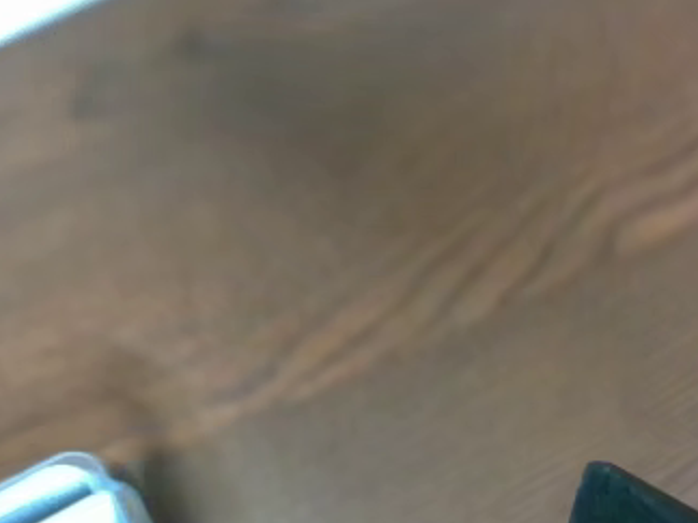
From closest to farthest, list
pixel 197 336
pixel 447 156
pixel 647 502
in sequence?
pixel 647 502 < pixel 197 336 < pixel 447 156

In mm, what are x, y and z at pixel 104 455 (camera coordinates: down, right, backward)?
(122, -153, -418)

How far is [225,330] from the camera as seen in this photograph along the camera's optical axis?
44.5 centimetres

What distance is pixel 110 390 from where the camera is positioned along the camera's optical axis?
0.431 meters

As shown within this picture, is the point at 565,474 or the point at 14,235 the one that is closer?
the point at 565,474

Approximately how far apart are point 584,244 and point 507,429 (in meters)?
0.127

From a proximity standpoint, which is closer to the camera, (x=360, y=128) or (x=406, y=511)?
(x=406, y=511)

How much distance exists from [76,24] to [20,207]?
0.512 ft

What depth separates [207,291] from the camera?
45.3cm

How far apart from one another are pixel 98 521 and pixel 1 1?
37.2 centimetres

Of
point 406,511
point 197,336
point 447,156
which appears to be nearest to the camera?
point 406,511

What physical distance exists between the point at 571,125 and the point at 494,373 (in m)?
0.176

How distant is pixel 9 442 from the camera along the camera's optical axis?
1.374 ft

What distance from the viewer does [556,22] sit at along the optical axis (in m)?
0.518

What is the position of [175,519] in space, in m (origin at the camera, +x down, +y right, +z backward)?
(0.156, -0.104, -0.408)

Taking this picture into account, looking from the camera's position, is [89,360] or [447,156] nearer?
[89,360]

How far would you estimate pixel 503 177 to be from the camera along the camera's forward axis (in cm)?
48.0

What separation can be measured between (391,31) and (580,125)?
14.5cm

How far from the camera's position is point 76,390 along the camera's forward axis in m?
0.431

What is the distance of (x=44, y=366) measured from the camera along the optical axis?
435 mm

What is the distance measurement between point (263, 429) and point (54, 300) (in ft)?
0.545

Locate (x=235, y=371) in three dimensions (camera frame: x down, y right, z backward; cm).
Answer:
(6.9, -7.2, -43.7)

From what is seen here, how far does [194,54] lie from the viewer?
1.670 feet
